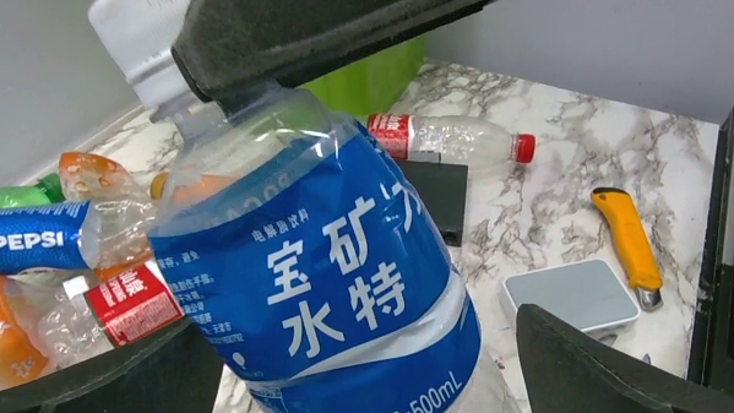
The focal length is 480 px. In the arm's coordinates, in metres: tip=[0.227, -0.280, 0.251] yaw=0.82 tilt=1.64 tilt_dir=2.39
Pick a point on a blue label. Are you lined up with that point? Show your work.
Blue label: at (37, 235)
Spot straight below the gripper: (371, 315)
Error right in the picture ≈ -0.292 m
Error up in the picture ≈ 0.191 m
Picture right, in the arm's axes = (cos(yaw), sin(yaw)) = (cos(0.82), sin(0.82)) = (0.682, 0.731)
Picture up, in the arm's axes = (-sin(yaw), cos(yaw)) = (-0.731, 0.682)
Move = error right * picture right + error up * picture up = -0.292 * (0.682, 0.731) + 0.191 * (-0.731, 0.682) = (-0.339, -0.083) m
Goal = tip + move = (0.227, -0.280) + (-0.339, -0.083) = (-0.112, -0.363) m
Distance to move = sqrt((-0.339)^2 + (-0.083)^2) = 0.349 m
Lined up (within 0.02 m)? 0.349 >= 0.02, so no
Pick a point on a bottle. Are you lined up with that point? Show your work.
Bottle: at (469, 141)
Spot straight below the gripper: (371, 315)
Error right in the picture ≈ 0.083 m
Error up in the picture ≈ 0.368 m
Picture right, in the arm's axes = (cos(yaw), sin(yaw)) = (cos(0.82), sin(0.82)) = (0.682, 0.731)
Picture up, in the arm's axes = (-sin(yaw), cos(yaw)) = (-0.731, 0.682)
Move = error right * picture right + error up * picture up = 0.083 * (0.682, 0.731) + 0.368 * (-0.731, 0.682) = (-0.212, 0.312) m
Goal = tip + move = (0.227, -0.280) + (-0.212, 0.312) = (0.015, 0.032) m
Distance to move = sqrt((-0.212)^2 + 0.312^2) = 0.377 m
Lined up (within 0.02 m)? 0.377 >= 0.02, so no
